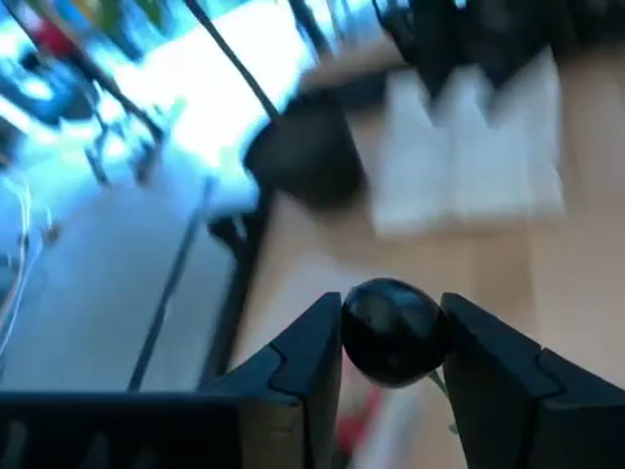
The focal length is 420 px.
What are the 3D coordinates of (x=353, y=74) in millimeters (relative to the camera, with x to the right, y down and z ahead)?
(56, -215, 567)

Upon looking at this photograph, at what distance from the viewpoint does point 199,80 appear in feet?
9.940

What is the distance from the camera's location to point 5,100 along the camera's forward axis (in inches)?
157.57

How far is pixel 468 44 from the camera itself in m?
0.287

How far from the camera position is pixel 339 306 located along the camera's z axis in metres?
0.096

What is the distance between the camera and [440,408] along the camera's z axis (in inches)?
12.00

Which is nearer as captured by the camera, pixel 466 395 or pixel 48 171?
pixel 466 395

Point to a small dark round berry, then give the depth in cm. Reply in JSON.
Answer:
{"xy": [391, 334], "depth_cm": 9.0}

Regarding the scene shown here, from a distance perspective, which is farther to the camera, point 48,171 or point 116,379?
point 48,171

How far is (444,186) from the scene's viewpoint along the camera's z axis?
0.356 metres

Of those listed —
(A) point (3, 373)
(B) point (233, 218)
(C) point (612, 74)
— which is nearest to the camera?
(C) point (612, 74)

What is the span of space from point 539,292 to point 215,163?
2.180m

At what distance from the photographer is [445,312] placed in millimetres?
92

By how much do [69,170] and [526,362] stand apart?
3.800m

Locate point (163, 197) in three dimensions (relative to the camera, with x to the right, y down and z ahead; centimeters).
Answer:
(-81.7, -20.4, 242.6)

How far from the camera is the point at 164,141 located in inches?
109.95

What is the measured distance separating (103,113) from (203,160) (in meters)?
1.031

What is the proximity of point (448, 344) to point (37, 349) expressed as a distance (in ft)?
8.725
